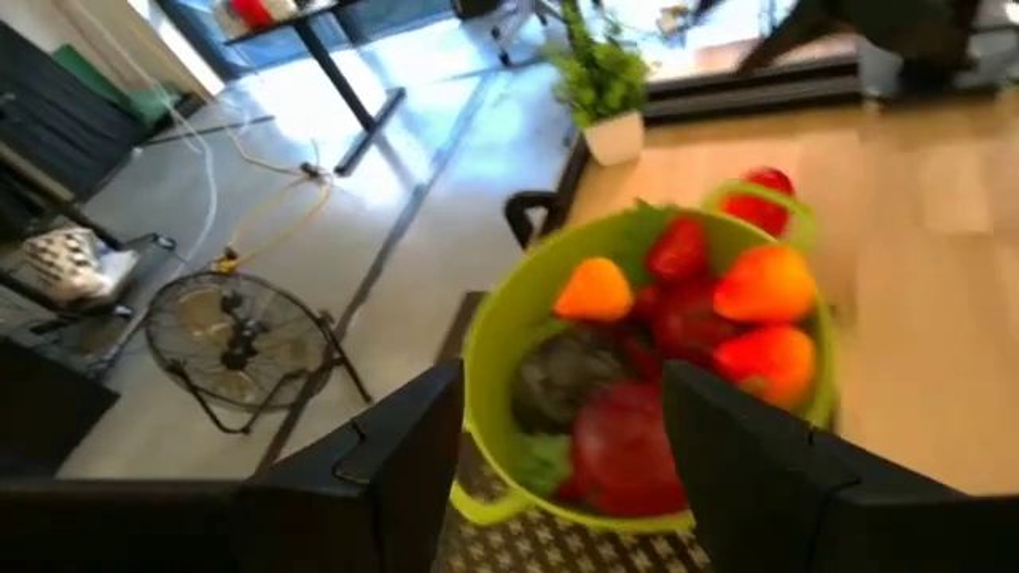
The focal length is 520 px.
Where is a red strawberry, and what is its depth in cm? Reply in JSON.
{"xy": [677, 255], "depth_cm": 23.5}
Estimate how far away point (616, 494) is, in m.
0.17
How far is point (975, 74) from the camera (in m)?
0.49
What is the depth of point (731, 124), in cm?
61.0
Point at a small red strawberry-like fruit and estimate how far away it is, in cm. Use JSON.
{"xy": [766, 358], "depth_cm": 19.2}
